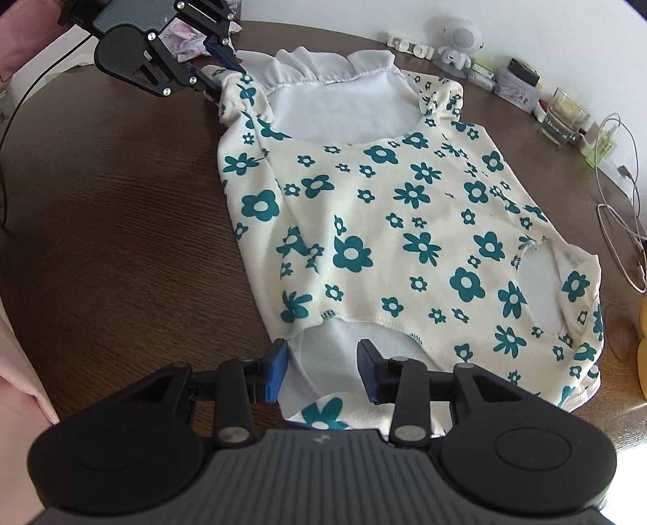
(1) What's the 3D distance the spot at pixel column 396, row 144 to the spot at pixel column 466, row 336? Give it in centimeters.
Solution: Best guess: 19.9 cm.
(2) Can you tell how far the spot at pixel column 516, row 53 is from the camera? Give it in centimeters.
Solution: Around 44.1 cm.
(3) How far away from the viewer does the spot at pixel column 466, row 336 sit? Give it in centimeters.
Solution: 17.5 cm.
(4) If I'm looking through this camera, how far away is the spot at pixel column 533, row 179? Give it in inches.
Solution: Depth: 13.1 in.
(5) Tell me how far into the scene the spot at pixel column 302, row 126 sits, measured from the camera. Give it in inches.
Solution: Looks like 11.2 in.
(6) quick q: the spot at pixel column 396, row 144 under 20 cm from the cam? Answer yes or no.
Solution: no
